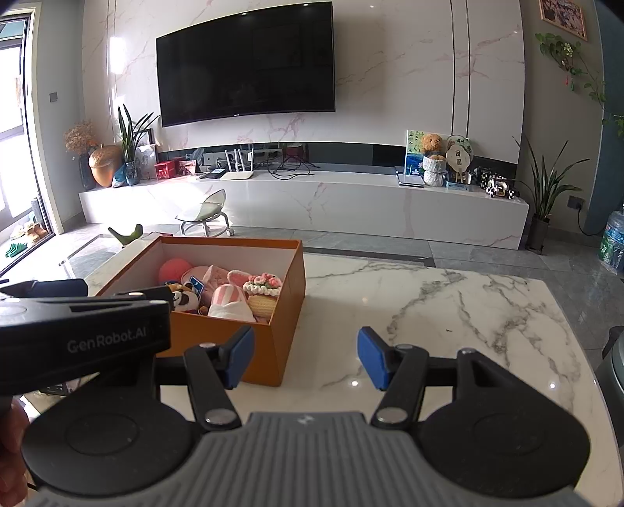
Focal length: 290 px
- Which is further into the scene, the spot at (406, 71) or the spot at (127, 94)? Reply in plain English.
- The spot at (127, 94).
- Is the spot at (184, 270) further away from the camera than the spot at (289, 111)? Return a boolean.
- false
- i need the depth for the spot at (490, 92)
Use m. Reply in plain English.
- Estimated at 1.26 m.
- Depth estimate for the spot at (293, 27), please. Use m. Reply in plain English.
- The depth is 1.23 m.
- The spot at (508, 245): more than 2.9 m from the lens or not? Return a boolean.
- false
- Could you tell me how far apart the spot at (184, 270) and the spot at (289, 111) really are? Use m. Reply in plain English.
- About 1.34 m.
